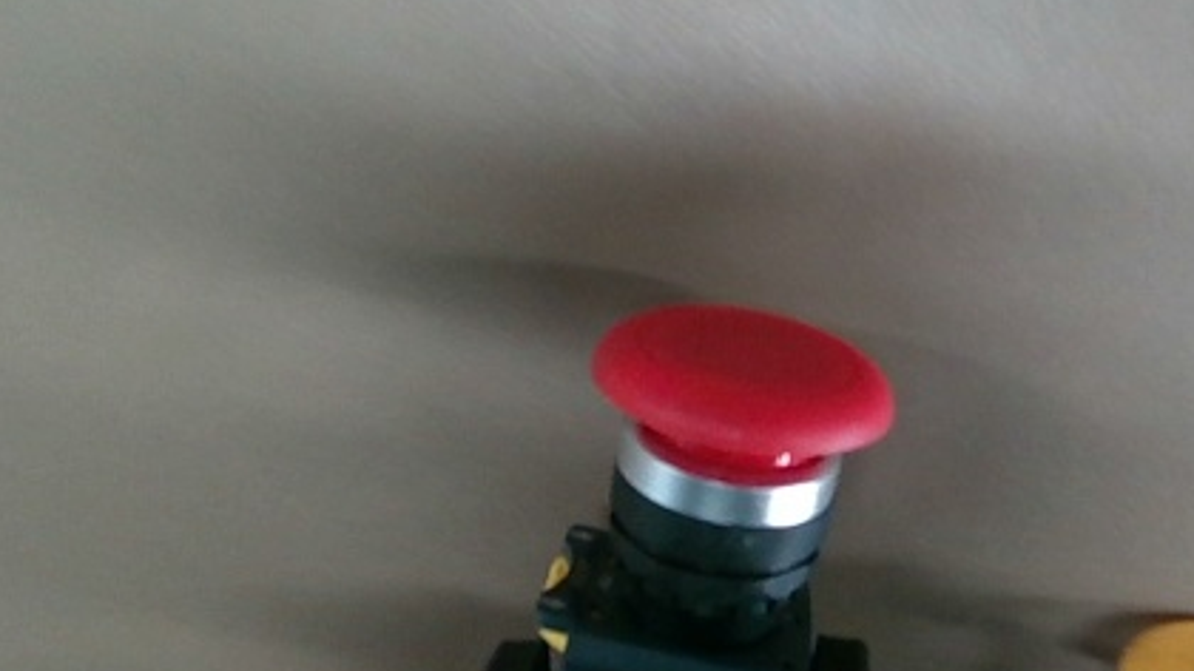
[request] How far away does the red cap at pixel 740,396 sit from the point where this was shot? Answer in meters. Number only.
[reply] 0.140
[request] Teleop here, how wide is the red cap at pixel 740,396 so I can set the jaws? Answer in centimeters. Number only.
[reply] 3.7
